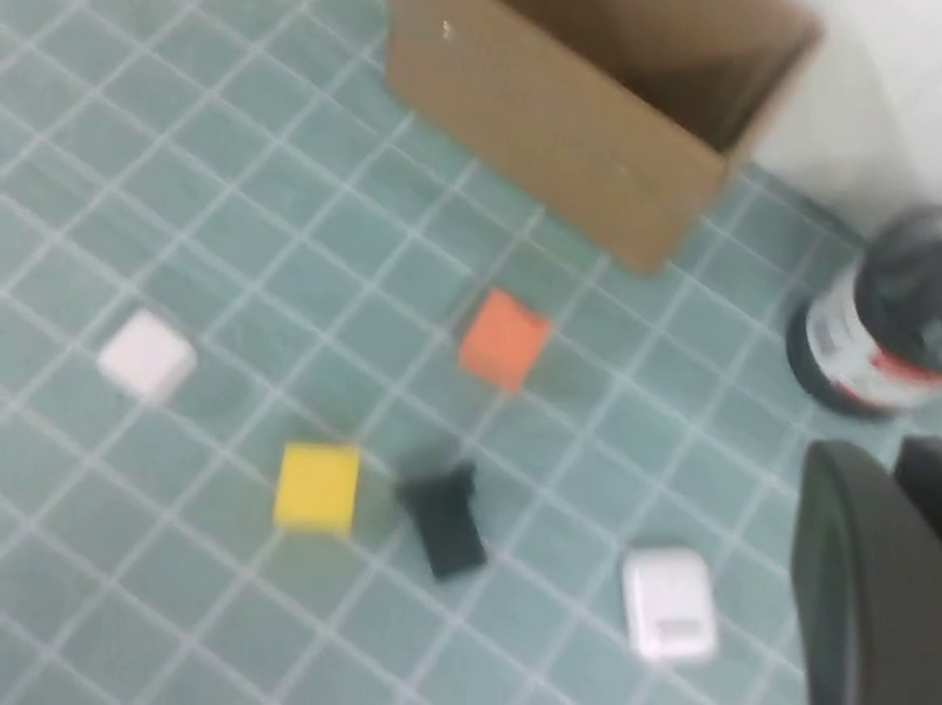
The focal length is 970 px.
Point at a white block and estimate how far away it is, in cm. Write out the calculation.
Pixel: (146, 360)
Endpoints: (117, 334), (179, 386)
Span in pixels = √((179 − 117)² + (386 − 334)²) = 81 px
Physical span ≈ 4.0 cm
Depth = focal length × physical span / span in pixels = 970 × 4.0 / 81 = 47.9 cm
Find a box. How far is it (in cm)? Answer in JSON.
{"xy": [657, 25], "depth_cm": 54.7}
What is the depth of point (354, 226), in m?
0.555
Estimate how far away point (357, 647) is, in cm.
47.5
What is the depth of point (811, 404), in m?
0.570
